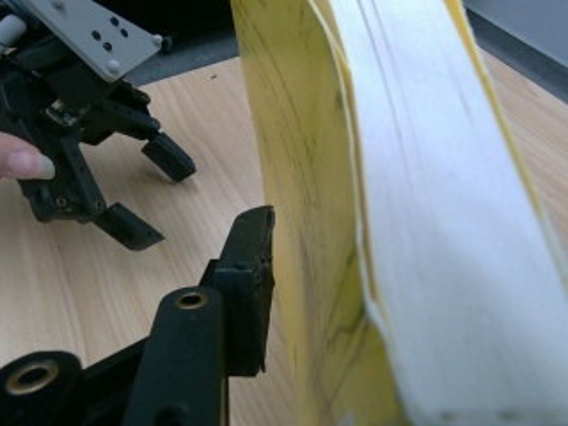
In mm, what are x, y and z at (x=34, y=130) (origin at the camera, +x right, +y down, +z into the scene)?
(-135, -45, 211)

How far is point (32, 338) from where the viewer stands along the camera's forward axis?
0.251 m

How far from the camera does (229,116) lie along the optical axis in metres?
0.376

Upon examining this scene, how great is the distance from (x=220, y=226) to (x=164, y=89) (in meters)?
0.187

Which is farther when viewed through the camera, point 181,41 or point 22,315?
point 181,41

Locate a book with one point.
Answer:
[453,224]

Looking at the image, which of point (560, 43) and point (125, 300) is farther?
point (560, 43)

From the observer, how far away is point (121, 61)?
207mm

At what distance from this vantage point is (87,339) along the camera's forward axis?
250mm

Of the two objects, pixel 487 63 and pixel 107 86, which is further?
pixel 487 63

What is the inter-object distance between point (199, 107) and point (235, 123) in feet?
0.145

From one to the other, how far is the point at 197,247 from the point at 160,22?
1377mm

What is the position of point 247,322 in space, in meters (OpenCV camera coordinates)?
(-0.008, 0.025, 0.088)

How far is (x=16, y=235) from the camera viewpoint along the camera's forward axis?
298mm

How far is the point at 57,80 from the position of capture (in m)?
0.209

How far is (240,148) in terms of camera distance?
35.0 cm

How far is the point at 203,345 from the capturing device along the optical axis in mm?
67

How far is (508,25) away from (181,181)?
5.177 feet
